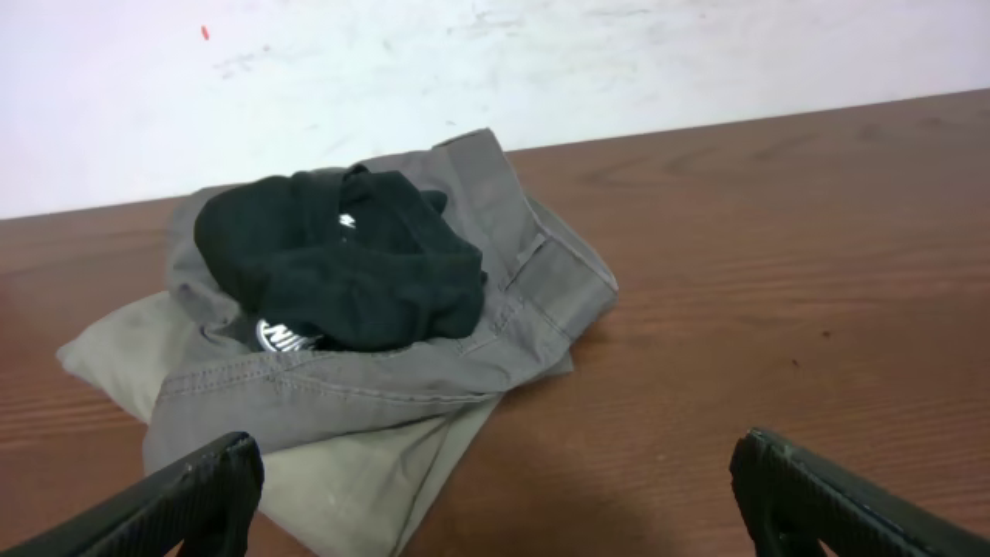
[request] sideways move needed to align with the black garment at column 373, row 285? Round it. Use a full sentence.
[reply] The lateral offset of the black garment at column 373, row 285 from the gripper fingertips is 6 cm to the left.
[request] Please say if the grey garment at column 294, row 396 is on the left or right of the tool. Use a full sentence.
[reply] With respect to the fingers, the grey garment at column 294, row 396 is located on the left.
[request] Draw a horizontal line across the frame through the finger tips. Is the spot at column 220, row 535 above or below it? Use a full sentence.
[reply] In the frame, the spot at column 220, row 535 is below the finger tips.
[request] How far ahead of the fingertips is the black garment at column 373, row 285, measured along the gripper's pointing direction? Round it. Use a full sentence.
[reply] Along where the gripper points, the separation between its tips and the black garment at column 373, row 285 is 16 cm.
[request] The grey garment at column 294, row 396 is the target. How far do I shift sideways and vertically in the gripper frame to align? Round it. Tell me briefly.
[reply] Go 10 cm to the left and 9 cm down.
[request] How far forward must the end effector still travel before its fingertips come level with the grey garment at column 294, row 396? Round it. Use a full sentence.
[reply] The fingertips would come level with the grey garment at column 294, row 396 after a forward move of 12 cm.
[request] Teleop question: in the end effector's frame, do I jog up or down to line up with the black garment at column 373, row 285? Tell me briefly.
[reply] Move the gripper down.
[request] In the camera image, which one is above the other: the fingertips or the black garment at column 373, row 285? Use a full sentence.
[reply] In the camera image, the black garment at column 373, row 285 is above the fingertips.
